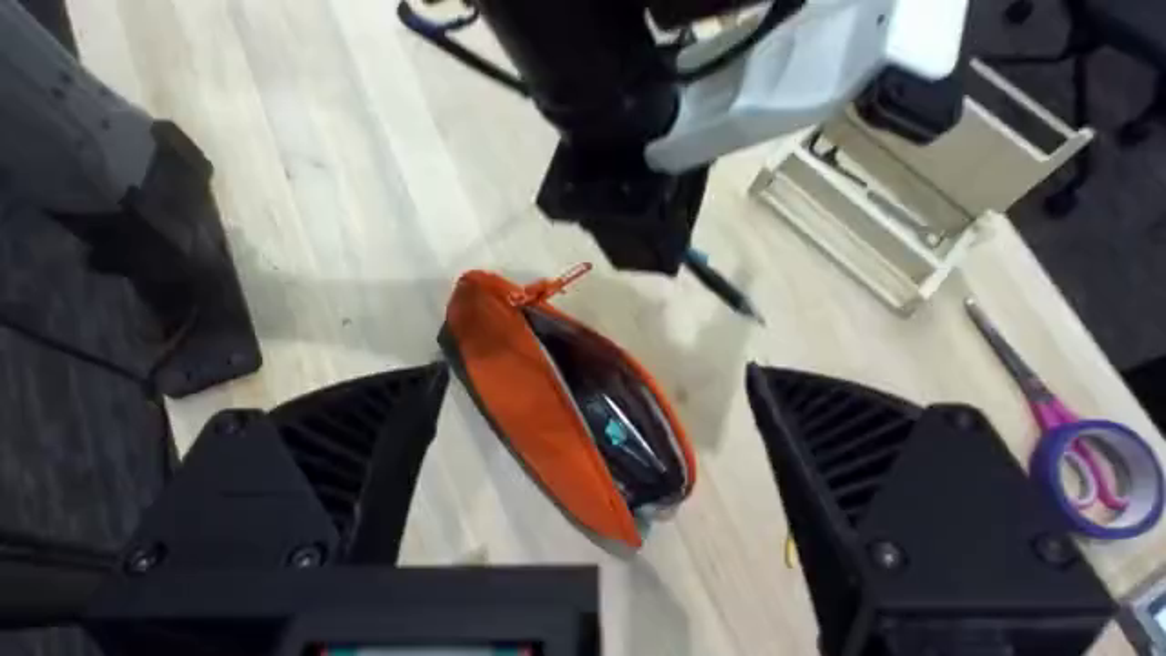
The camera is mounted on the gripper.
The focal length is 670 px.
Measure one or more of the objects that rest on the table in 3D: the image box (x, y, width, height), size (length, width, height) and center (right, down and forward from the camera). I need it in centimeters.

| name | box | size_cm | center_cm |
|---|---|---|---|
| orange pencil case | [439, 264, 257, 284] | [21.6, 10.0, 9.5] | [-1.5, 5.3, 49.0] |

